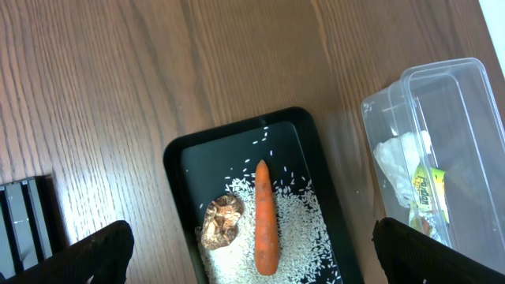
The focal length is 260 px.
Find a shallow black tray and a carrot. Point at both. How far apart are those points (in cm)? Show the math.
Shallow black tray: at (213, 151), depth ≈ 32.6 cm
Carrot: at (267, 251), depth ≈ 30.0 cm
Offset in the image plane ≈ 13.5 cm
Depth offset = 32.6 - 30.0 = 2.6 cm
Straight-line distance = √(offset in the image plane² + depth offset²) = √(13.5² + 2.6²) = 13.7 cm
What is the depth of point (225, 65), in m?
0.344
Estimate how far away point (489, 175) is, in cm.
33.8
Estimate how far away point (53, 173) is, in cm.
28.5
